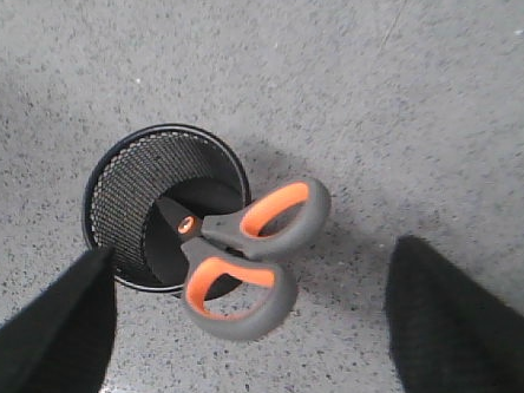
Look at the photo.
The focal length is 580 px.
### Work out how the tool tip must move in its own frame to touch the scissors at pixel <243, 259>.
left by 0.1 inches, down by 2.8 inches and forward by 4.6 inches

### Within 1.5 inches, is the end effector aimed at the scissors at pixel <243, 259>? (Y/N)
N

